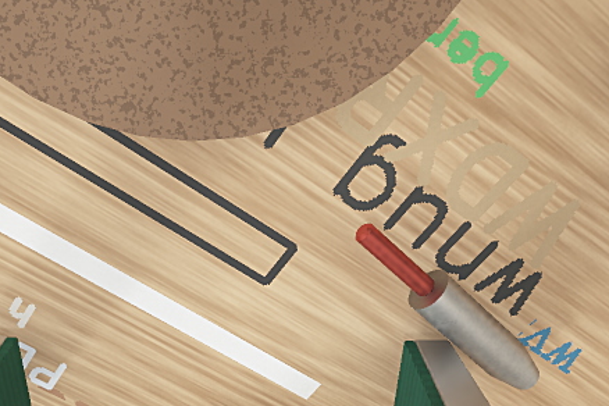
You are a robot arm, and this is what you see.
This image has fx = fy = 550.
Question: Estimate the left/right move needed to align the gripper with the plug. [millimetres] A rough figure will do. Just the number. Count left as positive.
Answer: -45

